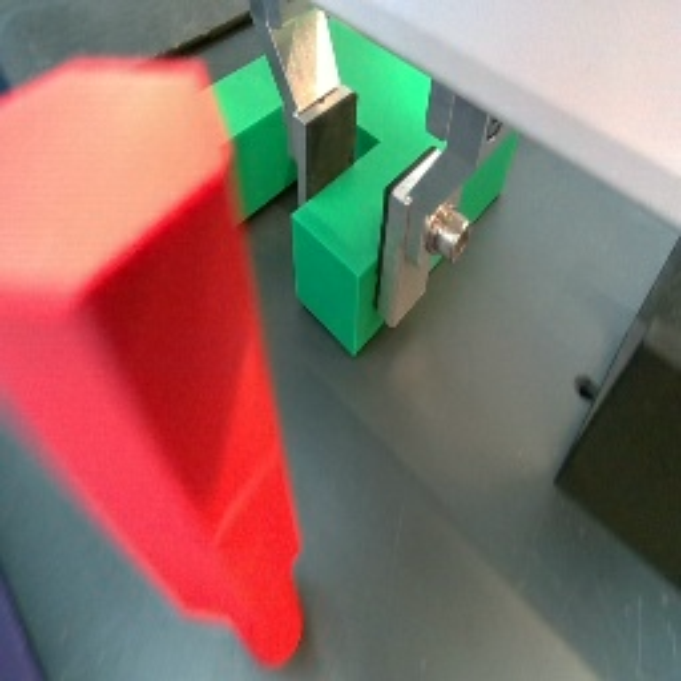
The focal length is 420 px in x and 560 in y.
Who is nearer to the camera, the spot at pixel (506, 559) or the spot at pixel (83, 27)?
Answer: The spot at pixel (506, 559) is nearer the lens.
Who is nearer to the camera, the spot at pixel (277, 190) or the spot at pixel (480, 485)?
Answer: The spot at pixel (480, 485) is nearer the lens.
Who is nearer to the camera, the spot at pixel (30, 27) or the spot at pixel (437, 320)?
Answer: The spot at pixel (437, 320) is nearer the lens.
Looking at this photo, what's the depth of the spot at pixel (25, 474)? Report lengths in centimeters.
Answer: Depth: 12.7 cm.
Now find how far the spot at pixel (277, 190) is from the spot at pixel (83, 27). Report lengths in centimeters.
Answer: Close to 15.0 cm.
